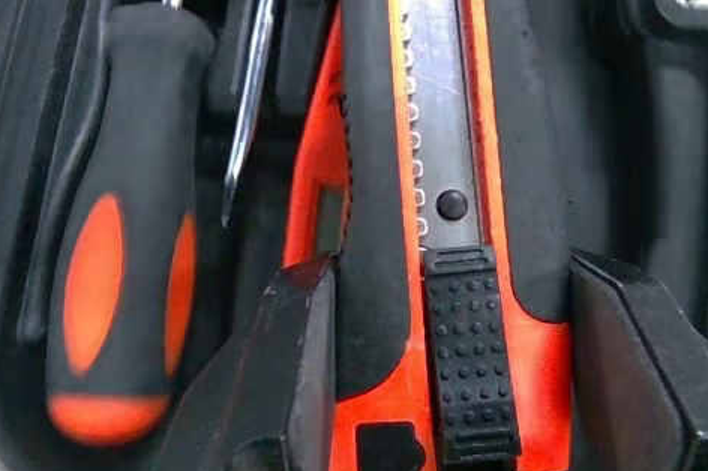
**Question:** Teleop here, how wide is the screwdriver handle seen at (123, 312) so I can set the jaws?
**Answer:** 0.9 inches

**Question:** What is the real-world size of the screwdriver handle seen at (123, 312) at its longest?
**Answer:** 3.4 inches

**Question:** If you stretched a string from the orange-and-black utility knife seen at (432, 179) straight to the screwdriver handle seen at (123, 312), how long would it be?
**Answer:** 2.4 inches

